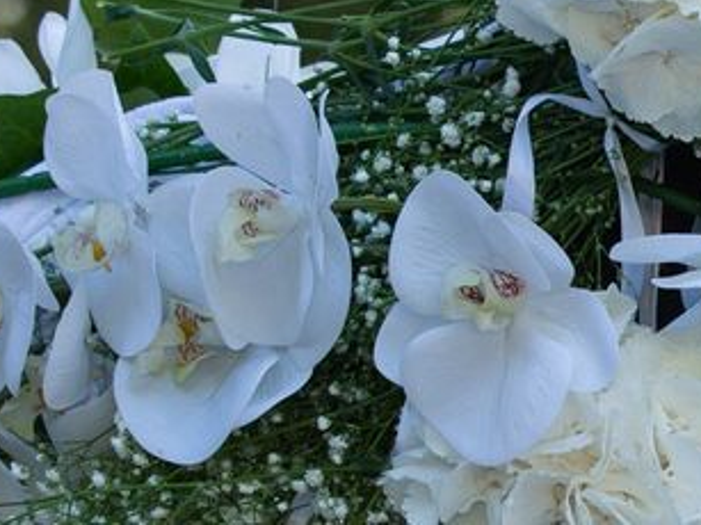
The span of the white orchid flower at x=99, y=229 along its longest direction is 108 mm.
